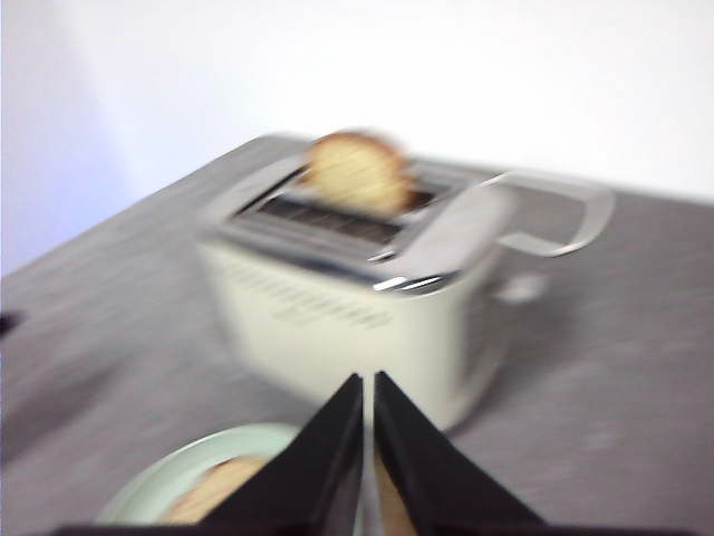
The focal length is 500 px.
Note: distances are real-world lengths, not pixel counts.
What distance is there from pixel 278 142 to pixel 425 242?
0.718 metres

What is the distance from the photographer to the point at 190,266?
69.4cm

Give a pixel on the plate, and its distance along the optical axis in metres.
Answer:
(167,487), 0.430 metres

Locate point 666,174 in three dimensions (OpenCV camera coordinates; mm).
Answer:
(392, -120, 660)

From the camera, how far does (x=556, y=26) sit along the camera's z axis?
62.4 centimetres

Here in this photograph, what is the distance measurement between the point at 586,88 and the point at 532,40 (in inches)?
3.63

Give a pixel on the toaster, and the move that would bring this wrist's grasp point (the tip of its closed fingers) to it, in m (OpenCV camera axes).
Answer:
(358, 300), offset (-0.006, -0.006, 0.224)

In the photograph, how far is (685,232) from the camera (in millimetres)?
600

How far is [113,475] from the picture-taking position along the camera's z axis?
0.448 meters

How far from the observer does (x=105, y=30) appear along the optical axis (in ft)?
3.231

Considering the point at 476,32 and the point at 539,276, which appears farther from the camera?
the point at 476,32

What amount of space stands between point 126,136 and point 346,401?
104.8 cm

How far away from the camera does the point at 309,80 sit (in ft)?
2.872

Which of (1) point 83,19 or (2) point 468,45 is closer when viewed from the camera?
(2) point 468,45

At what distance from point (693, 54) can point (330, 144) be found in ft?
1.458

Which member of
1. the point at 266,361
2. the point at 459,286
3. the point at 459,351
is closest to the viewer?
the point at 459,286

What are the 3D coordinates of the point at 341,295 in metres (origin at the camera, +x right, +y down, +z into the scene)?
(-0.017, 0.020, 0.354)

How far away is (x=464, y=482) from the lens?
0.074 meters

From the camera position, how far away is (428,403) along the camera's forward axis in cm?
38.8
